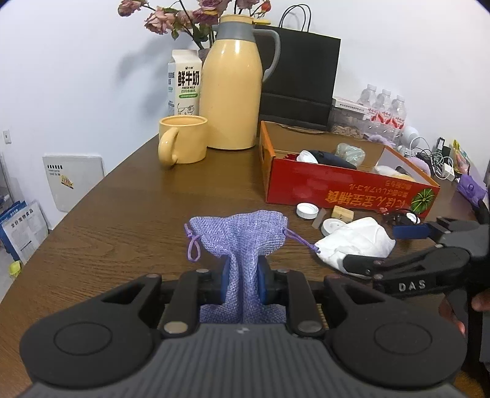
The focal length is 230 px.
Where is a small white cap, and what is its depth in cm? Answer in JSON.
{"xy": [307, 210], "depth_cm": 29.5}
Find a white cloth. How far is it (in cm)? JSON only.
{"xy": [363, 237], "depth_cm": 23.5}
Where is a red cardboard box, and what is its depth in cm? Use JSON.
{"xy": [293, 183], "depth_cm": 30.2}
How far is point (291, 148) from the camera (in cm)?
50.2
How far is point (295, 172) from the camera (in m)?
0.293
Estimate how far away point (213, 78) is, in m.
0.416
